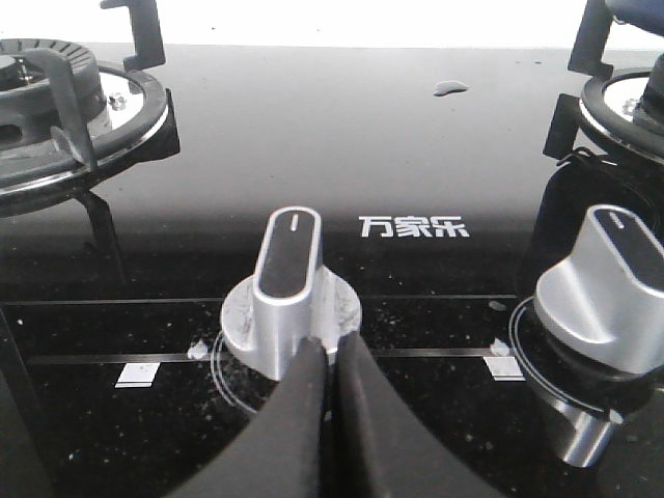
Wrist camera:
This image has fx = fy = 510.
TCP aim correction toward the silver stove knob at [288, 285] (millimeters): left: 11, up: 12
